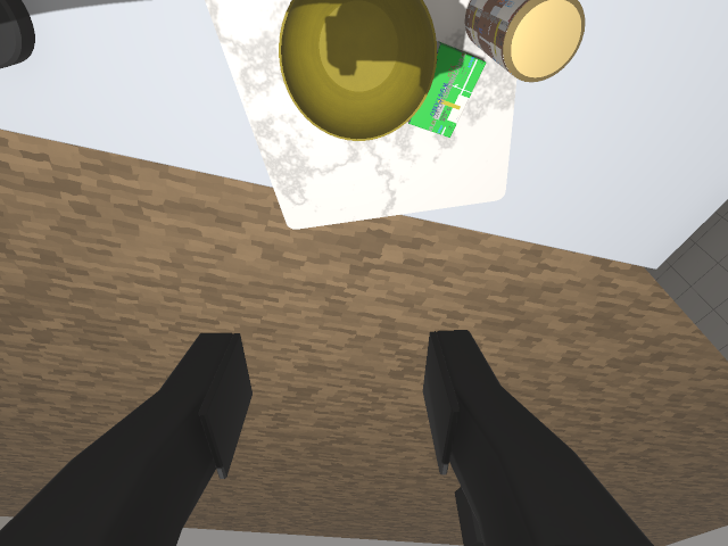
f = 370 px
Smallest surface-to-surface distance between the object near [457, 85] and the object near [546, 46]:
0.8 cm
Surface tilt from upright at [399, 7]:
39 deg
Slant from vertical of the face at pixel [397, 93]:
35 deg
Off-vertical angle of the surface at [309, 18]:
38 deg
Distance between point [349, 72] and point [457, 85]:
11.1 cm
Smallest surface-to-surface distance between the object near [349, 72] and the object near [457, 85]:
1.5 cm
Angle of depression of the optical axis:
49 deg
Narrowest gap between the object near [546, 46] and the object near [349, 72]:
3.6 cm
